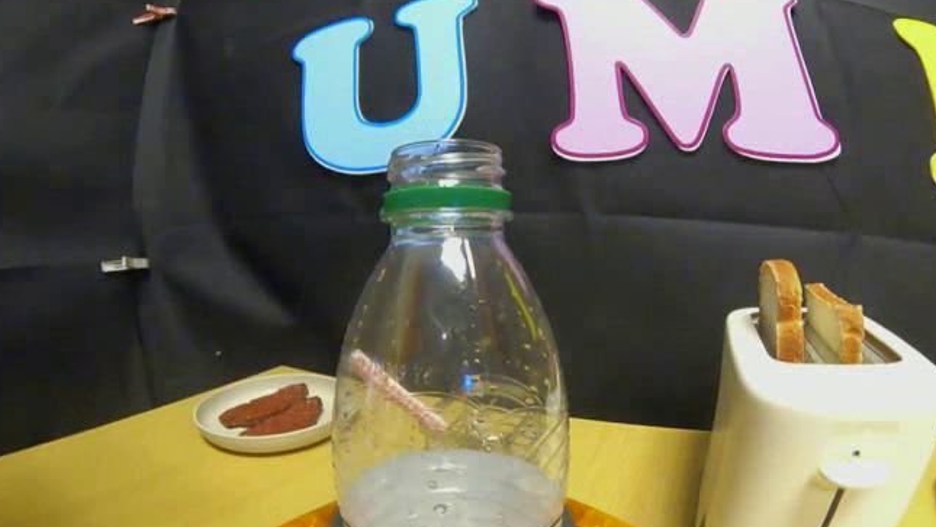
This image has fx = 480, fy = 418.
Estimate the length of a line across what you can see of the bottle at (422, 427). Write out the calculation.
Real size ≈ 5.4 cm
Opposite edges: (333, 424), (566, 432)
Apparent size = √((566 - 333)² + (432 - 424)²) = 233 px
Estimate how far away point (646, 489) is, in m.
0.31
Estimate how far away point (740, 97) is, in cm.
40.4
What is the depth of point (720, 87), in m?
0.41
